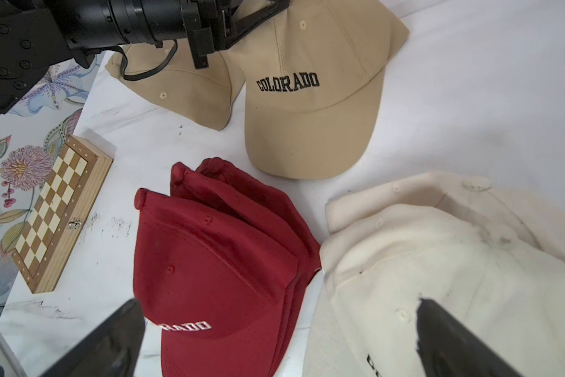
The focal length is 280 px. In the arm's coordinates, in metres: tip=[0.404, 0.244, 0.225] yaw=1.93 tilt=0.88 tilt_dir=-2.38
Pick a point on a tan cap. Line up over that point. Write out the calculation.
Tan cap: pixel (311, 59)
Spot straight below the gripper: (354, 288)
Error right in the image ≈ -0.028 m
Error up in the image ≈ 0.198 m
Image right, in the arm's axes = (cos(yaw), sin(yaw)) = (cos(1.93), sin(1.93)) = (-0.352, 0.936)
Image up, in the arm's axes = (-sin(yaw), cos(yaw)) = (-0.936, -0.352)
Move = error right × image right + error up × image up = -0.028 × (-0.352, 0.936) + 0.198 × (-0.936, -0.352) = (-0.175, -0.096) m
Target = tip + move = (0.404, 0.244) + (-0.175, -0.096) = (0.229, 0.148) m
Length of the move = √((-0.175)² + (-0.096)²) = 0.200 m
Lined up to begin with (within 0.02 m)? 0.200 ≥ 0.02, so no
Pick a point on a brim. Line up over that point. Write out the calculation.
Brim: pixel (214, 370)
Spot straight below the gripper: (354, 288)
Error right in the image ≈ -0.153 m
Error up in the image ≈ -0.080 m
Image right, in the arm's axes = (cos(yaw), sin(yaw)) = (cos(1.93), sin(1.93)) = (-0.352, 0.936)
Image up, in the arm's axes = (-sin(yaw), cos(yaw)) = (-0.936, -0.352)
Move = error right × image right + error up × image up = -0.153 × (-0.352, 0.936) + (-0.080) × (-0.936, -0.352) = (0.129, -0.115) m
Target = tip + move = (0.404, 0.244) + (0.129, -0.115) = (0.533, 0.129) m
Length of the move = √(0.129² + (-0.115)²) = 0.173 m
Lined up to begin with (within 0.02 m)? 0.173 ≥ 0.02, so no
